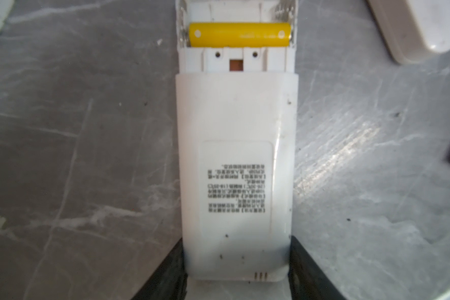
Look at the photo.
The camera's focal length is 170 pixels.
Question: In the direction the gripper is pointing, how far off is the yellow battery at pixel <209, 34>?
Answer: Moving straight along its axis, the tool tip reaches the level of the yellow battery at pixel <209, 34> after 2.3 centimeters.

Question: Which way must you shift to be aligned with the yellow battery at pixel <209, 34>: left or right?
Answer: To grasp the yellow battery at pixel <209, 34>, the jaws have to slide left.

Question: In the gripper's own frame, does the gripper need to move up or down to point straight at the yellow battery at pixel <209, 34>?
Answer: For pointing at the yellow battery at pixel <209, 34>, the required vertical shift in the gripper's own frame is up.

